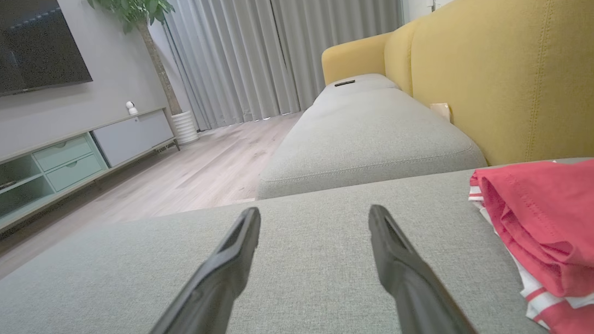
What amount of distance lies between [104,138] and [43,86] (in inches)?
22.24

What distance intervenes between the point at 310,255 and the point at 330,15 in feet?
12.14

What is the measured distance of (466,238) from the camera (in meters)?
0.25

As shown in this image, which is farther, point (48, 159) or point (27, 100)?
point (27, 100)

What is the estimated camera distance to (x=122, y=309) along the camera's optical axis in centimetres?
27.7

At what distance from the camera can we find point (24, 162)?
1.74 m

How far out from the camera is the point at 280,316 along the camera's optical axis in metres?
0.22

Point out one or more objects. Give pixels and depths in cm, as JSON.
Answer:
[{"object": "garment", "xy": [578, 232], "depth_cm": 16.5}]

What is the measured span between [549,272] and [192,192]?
180.6 cm

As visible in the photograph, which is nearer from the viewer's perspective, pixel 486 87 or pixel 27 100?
pixel 486 87

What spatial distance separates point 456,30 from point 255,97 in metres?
3.38

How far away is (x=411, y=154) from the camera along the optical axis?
23.72 inches

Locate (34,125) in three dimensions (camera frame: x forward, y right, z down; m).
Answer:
(2.128, -2.015, -0.320)

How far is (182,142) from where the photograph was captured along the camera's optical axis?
3.43 meters

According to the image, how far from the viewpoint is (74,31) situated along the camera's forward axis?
2581 mm

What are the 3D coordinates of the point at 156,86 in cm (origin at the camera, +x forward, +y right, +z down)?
(349.7, -173.0, -98.4)

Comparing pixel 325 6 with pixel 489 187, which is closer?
pixel 489 187

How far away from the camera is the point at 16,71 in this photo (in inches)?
78.25
